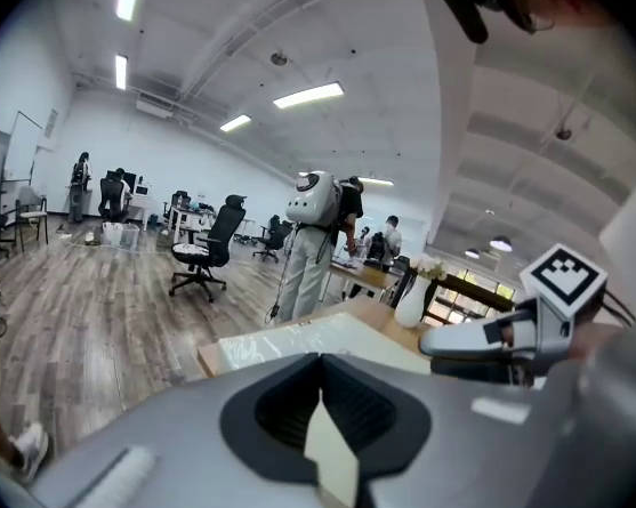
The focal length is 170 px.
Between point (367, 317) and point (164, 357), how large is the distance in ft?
4.204

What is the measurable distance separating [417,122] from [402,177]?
2392mm

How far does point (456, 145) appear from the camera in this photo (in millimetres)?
1190

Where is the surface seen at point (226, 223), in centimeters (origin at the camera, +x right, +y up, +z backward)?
(-103.0, 36.1, -182.3)

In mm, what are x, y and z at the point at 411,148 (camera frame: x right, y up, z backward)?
(2187, 2514, -3509)

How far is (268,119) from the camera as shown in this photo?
3.974 metres

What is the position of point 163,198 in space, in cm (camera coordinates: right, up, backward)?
(-411.8, 158.8, -367.6)

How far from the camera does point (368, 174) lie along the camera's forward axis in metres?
5.610

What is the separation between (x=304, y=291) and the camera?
1.305 meters

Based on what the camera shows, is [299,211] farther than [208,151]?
No

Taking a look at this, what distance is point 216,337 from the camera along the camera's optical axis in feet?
3.849

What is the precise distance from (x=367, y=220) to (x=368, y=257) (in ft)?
11.905

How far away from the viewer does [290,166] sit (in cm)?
582.0

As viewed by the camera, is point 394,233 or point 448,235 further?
point 448,235

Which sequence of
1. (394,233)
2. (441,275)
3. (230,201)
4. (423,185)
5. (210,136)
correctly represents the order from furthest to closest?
(423,185)
(210,136)
(394,233)
(230,201)
(441,275)

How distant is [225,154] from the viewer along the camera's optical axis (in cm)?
456.6

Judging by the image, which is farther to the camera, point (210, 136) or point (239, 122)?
point (210, 136)

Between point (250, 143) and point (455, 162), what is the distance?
526.3 cm

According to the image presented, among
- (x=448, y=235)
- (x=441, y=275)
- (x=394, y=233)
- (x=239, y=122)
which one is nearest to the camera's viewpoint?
(x=441, y=275)

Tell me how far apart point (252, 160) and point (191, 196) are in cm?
227.3

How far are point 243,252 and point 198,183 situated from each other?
2660mm

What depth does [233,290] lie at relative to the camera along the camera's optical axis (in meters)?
2.027

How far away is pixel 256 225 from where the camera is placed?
595.0cm
